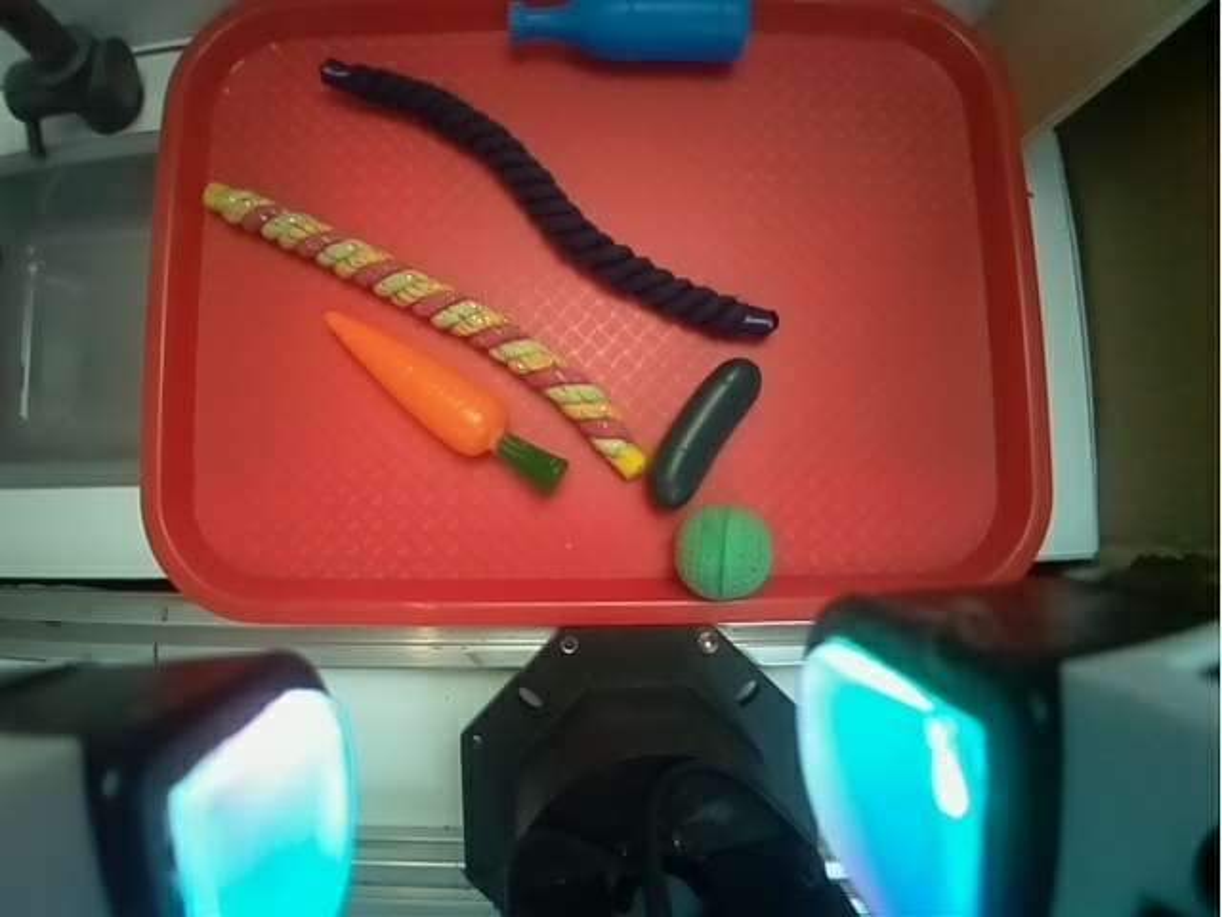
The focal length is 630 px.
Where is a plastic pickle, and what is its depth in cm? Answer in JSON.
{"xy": [703, 432], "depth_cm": 26.3}
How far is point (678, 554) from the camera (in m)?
0.258
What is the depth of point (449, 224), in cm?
28.1
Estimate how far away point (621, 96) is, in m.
0.286
